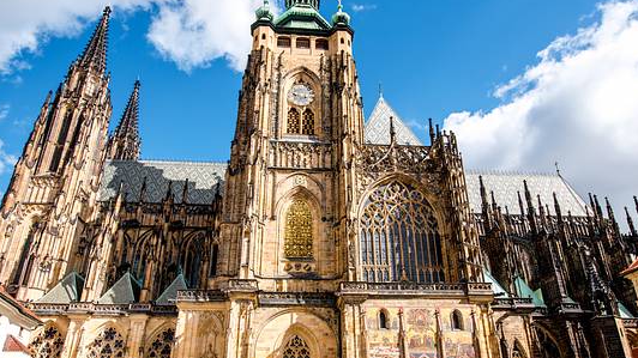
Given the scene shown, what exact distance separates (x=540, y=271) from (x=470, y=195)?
11.3 meters

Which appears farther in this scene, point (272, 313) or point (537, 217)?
point (537, 217)

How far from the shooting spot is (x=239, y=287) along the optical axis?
27217 mm

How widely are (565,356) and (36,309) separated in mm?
35019

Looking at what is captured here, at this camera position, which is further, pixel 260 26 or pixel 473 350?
pixel 260 26

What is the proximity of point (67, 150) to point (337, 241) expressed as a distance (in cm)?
2603

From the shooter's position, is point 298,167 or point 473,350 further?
point 298,167

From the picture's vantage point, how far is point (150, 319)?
31756mm

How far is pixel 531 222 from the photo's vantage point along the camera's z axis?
39.5m

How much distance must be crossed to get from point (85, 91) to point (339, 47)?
81.2 feet

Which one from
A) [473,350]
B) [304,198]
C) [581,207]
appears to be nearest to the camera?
[473,350]

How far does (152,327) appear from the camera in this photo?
3160cm

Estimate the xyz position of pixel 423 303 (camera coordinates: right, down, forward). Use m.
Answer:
(5.88, 6.98, 27.02)

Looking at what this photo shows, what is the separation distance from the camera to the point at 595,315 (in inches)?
1259

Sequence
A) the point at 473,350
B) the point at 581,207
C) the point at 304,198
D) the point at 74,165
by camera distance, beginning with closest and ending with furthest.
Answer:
the point at 473,350 < the point at 304,198 < the point at 74,165 < the point at 581,207

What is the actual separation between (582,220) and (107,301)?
40.0 meters

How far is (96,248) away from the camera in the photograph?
35014 millimetres

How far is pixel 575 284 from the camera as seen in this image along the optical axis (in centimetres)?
3701

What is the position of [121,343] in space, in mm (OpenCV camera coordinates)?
(-12964, 10804, 31906)

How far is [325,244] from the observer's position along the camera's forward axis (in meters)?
30.9

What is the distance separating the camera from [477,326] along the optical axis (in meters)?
26.6

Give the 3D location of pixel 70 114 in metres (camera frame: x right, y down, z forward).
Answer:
(-22.49, -5.86, 43.98)

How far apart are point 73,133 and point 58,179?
4923 millimetres
